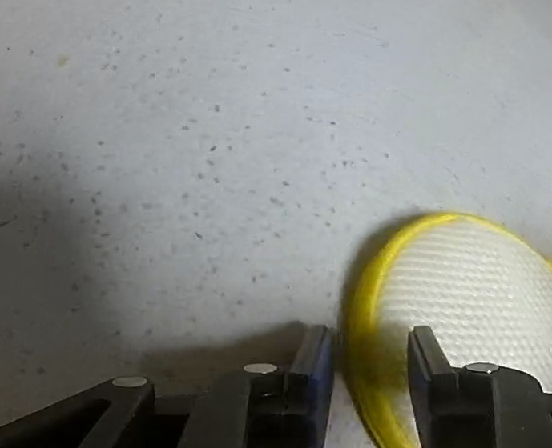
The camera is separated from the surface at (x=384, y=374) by 16.5 cm.
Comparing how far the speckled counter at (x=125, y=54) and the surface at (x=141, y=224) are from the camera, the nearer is the surface at (x=141, y=224).
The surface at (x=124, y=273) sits 16.1 cm from the camera.
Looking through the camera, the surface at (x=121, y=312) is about 15.5 cm away.
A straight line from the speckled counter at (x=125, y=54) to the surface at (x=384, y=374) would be 13.9 cm long.
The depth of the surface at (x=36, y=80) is 18.2 cm.
